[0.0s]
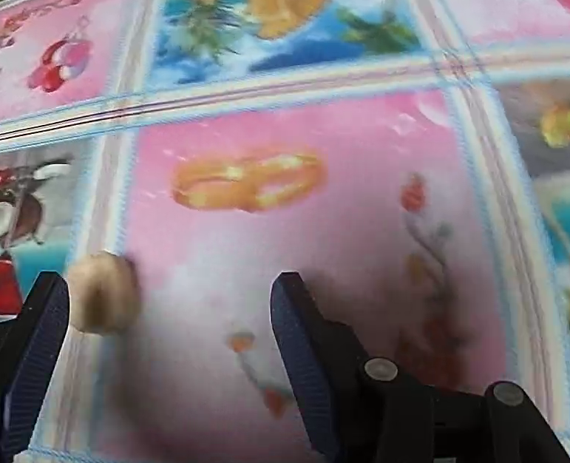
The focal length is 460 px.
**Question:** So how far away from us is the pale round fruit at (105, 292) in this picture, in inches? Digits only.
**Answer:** 5.3

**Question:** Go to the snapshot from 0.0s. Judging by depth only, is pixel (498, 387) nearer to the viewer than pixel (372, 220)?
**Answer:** yes

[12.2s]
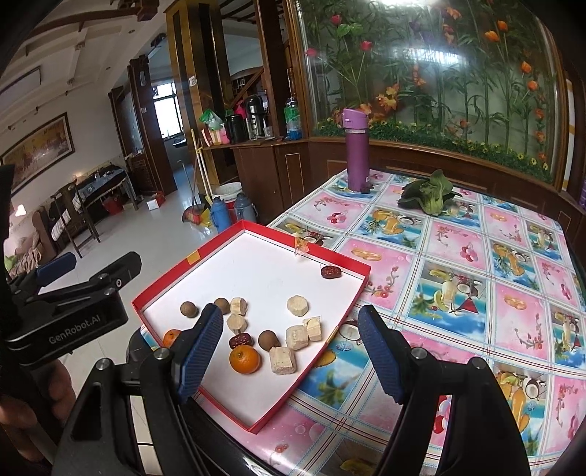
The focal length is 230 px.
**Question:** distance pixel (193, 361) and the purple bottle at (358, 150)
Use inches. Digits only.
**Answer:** 22.1

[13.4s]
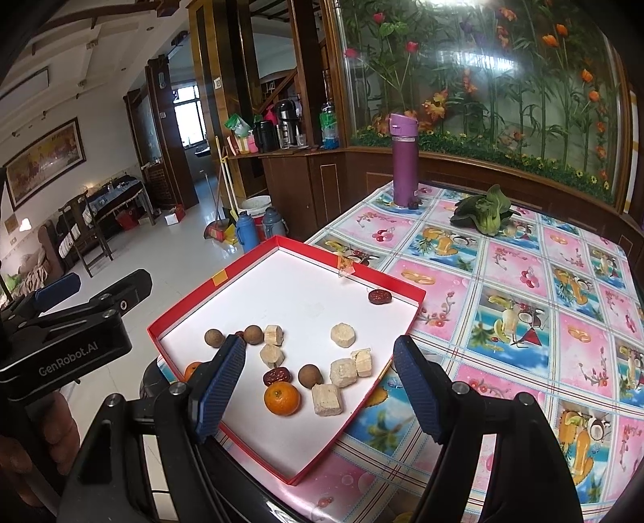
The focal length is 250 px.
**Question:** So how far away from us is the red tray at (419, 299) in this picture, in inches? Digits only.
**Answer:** 11.5

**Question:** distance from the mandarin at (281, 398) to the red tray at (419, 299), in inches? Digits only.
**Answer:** 7.9

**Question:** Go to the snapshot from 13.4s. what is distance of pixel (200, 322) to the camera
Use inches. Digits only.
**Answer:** 11.9

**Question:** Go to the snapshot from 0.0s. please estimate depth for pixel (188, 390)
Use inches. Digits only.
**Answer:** 5.0

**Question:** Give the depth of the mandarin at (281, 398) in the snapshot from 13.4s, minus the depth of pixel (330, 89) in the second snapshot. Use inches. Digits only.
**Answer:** -39.4

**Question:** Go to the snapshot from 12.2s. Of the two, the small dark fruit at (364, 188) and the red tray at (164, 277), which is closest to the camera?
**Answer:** red tray

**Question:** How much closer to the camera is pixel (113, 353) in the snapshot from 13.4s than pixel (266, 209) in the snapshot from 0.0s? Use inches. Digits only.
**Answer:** 3.0

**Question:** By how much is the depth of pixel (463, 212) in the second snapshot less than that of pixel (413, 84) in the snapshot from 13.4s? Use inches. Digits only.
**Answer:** 21.5

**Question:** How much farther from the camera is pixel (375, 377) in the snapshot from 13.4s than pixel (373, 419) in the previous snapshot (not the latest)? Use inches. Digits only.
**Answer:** 2.6

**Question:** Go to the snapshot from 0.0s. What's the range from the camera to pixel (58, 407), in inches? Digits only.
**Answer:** 4.9

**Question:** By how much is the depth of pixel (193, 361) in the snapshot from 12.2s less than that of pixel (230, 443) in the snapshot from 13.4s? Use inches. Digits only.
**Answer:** 4.2

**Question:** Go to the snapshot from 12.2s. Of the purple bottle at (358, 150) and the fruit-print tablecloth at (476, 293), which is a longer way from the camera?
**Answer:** purple bottle

